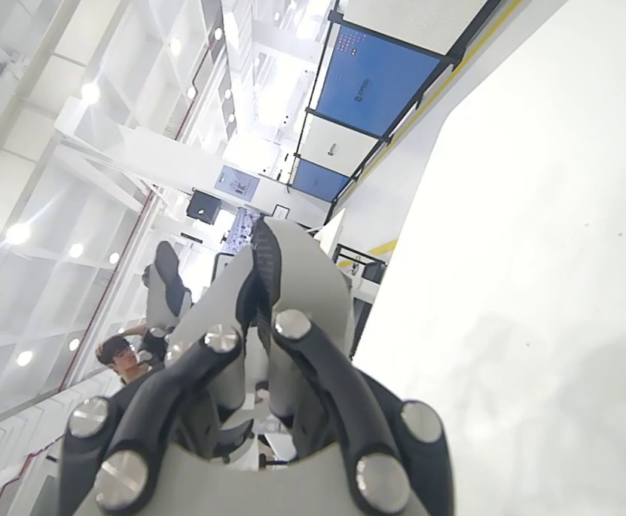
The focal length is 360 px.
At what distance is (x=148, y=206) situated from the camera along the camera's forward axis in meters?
5.64

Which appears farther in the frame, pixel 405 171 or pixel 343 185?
pixel 343 185

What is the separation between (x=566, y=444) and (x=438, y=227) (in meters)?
0.32

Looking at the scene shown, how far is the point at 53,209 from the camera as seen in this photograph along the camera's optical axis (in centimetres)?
387.5

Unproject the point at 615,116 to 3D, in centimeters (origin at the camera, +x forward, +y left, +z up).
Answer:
(28.8, -22.3, 10.7)

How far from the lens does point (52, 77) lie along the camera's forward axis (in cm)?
298.4

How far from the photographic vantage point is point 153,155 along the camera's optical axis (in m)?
4.24

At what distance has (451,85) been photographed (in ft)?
9.10

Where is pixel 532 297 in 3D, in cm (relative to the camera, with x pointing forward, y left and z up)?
(29.3, -16.8, -3.0)

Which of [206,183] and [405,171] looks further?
[206,183]

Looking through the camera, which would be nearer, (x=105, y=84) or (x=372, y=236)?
(x=372, y=236)

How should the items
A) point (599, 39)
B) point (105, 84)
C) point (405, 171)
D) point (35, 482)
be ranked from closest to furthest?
point (599, 39) → point (405, 171) → point (105, 84) → point (35, 482)

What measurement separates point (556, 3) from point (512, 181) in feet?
6.61

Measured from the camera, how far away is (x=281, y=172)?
589.4cm

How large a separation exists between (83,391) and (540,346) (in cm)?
693.4

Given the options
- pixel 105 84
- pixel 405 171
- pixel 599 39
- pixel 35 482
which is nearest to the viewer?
pixel 599 39

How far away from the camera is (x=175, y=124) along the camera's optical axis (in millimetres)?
5634

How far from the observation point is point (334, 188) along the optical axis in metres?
5.63

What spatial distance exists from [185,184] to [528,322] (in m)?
4.63

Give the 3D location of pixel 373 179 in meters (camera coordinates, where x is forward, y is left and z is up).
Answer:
(4.148, -0.698, 0.943)

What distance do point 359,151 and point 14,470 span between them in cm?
653.9

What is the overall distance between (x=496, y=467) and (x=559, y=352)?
90mm

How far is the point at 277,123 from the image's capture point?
598.0 cm
